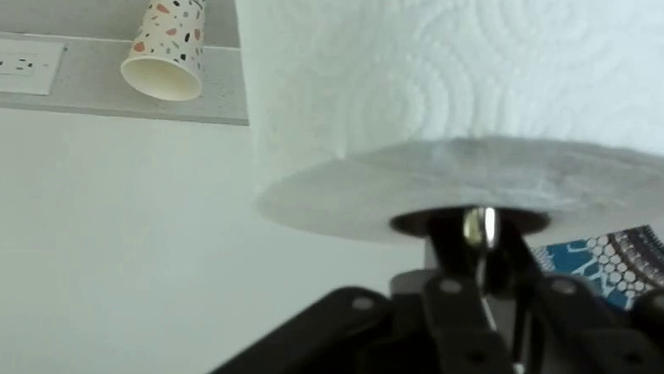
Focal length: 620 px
The depth of the spot at pixel (420, 2) is 4.2 inches.
Of the spot at pixel (121, 6) and the spot at pixel (257, 361), the more remote from the camera is the spot at pixel (121, 6).
Of the spot at pixel (220, 76) and the spot at pixel (301, 362), the one farther from the camera is the spot at pixel (220, 76).
By my estimate, the spot at pixel (341, 310) is 4.6 inches from the camera.
The spot at pixel (428, 40) appears at a camera distance of 4.2 inches.
